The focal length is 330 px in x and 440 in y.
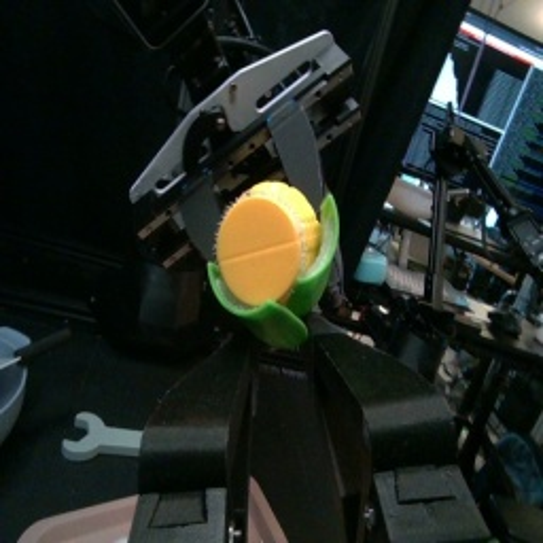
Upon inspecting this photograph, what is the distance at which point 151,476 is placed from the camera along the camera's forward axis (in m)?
0.070

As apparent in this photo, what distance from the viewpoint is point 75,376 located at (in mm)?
406

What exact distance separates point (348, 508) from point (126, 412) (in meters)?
0.352

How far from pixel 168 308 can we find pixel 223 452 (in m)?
0.445

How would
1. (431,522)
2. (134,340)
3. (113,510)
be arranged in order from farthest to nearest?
(134,340) > (113,510) > (431,522)

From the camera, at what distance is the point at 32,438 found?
327 mm

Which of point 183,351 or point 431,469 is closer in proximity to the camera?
point 431,469

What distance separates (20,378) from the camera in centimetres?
33.3

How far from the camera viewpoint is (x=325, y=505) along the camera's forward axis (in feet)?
1.239

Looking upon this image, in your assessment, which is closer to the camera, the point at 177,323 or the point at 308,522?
the point at 308,522

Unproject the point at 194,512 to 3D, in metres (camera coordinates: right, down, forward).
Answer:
(-0.015, 0.037, 0.069)

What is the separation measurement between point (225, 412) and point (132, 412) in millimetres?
360

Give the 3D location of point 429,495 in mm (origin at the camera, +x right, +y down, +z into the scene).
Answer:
(34, 34, 67)

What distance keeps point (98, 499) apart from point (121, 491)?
0.020 m

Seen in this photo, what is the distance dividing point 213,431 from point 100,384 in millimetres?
394

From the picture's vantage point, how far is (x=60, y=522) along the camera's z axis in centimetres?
26.7

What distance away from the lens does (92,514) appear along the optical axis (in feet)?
0.916

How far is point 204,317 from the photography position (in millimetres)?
520

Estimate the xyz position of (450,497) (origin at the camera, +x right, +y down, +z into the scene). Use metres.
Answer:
(0.038, 0.034, 0.067)

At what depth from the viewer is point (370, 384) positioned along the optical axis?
8.2 cm

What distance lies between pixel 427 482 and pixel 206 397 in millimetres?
52

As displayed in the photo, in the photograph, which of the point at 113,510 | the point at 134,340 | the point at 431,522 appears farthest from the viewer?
the point at 134,340

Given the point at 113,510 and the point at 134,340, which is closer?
the point at 113,510
